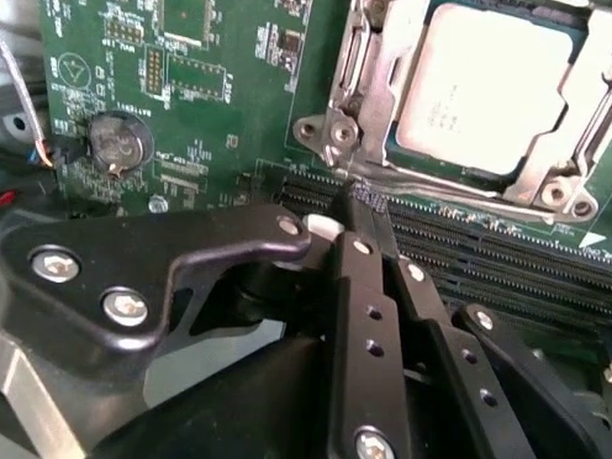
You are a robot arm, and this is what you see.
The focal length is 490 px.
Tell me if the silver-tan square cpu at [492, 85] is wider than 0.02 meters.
Yes.
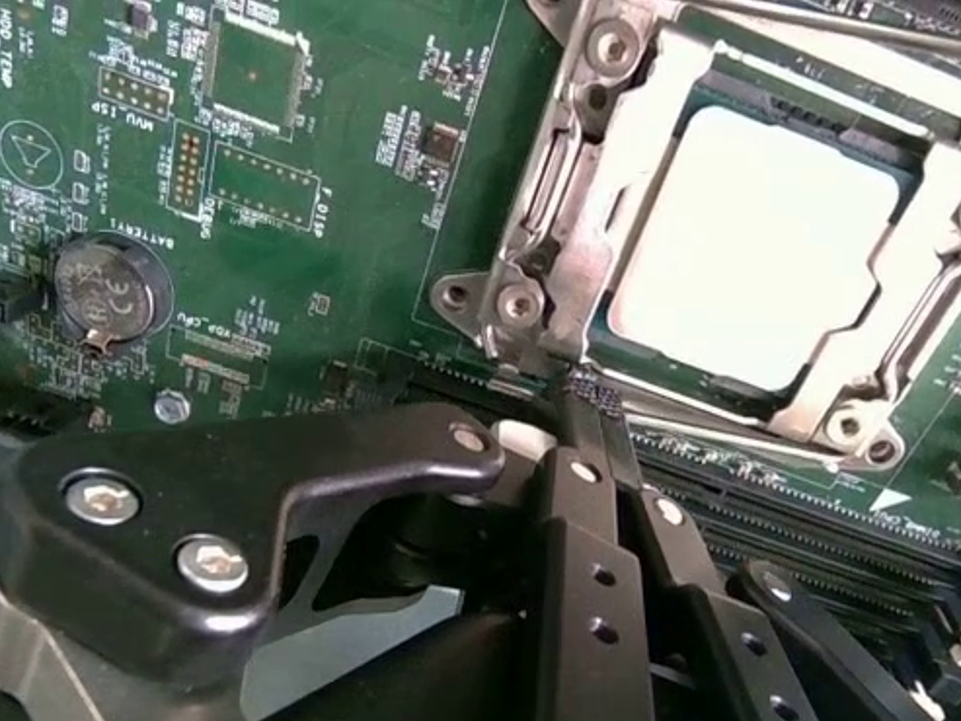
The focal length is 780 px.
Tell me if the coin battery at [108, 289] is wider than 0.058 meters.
No.
